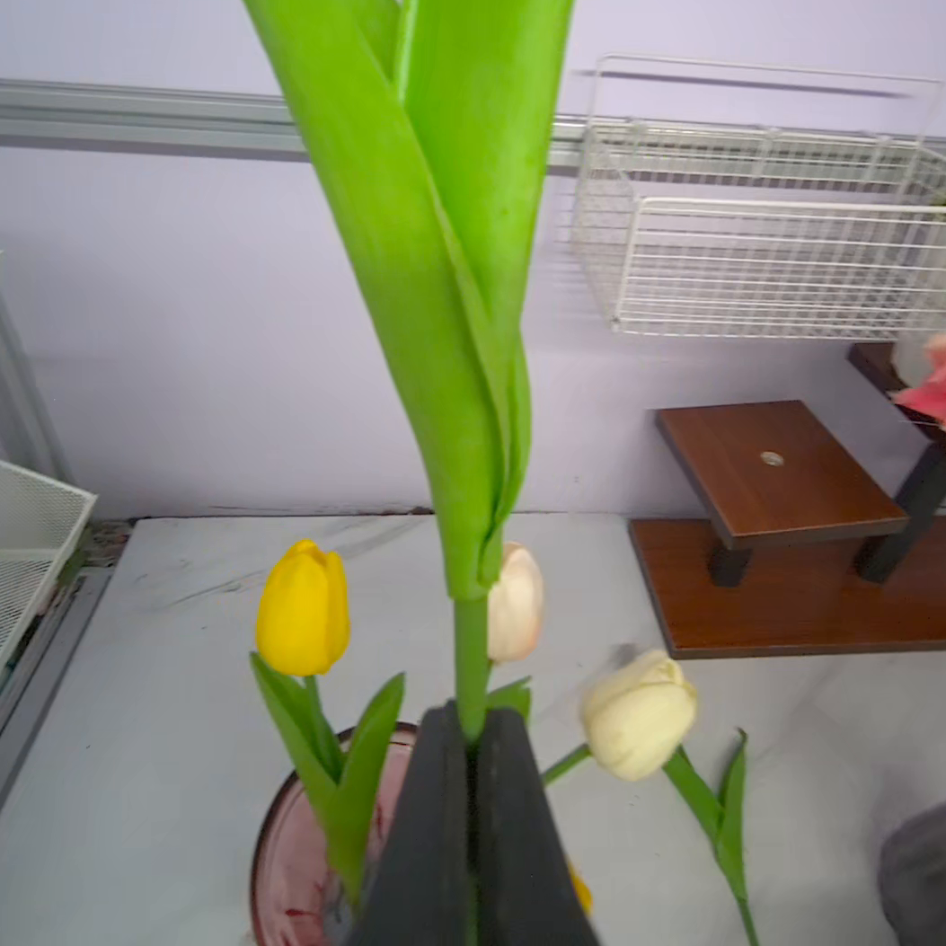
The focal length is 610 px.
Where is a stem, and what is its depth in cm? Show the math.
Position in the image: (469, 608)
Endpoints: (471, 600), (473, 744)
Size in the image = √((473 - 471)² + (744 - 600)²) = 144 px
Real size ≈ 2.0 cm
Depth = focal length × real size / size in the image = 610 × 2.0 / 144 = 8.5 cm
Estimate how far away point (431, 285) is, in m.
0.069
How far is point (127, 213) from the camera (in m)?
0.490
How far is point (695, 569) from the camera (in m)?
0.623
